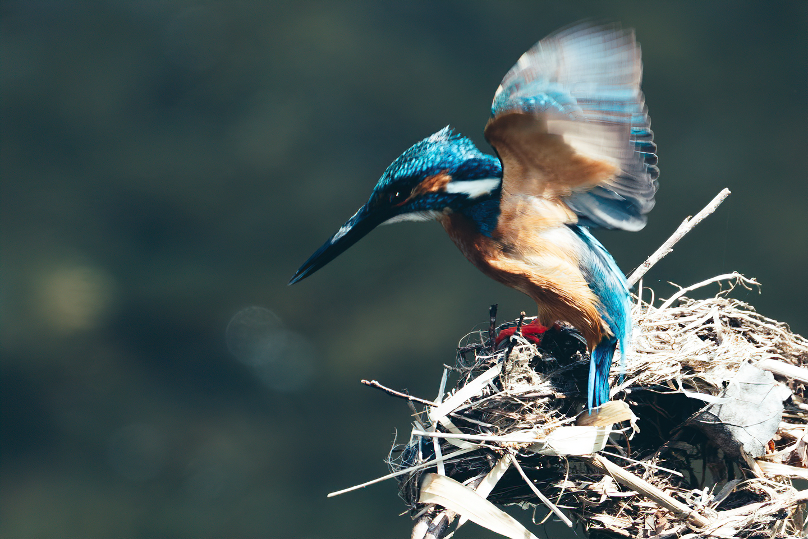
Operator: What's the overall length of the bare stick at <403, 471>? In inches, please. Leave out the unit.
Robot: 2.0
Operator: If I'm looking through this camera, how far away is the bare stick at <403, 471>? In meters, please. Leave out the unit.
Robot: 0.318
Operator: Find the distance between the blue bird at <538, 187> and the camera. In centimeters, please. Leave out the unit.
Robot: 33.4
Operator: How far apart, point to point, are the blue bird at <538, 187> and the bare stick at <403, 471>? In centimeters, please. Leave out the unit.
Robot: 10.5
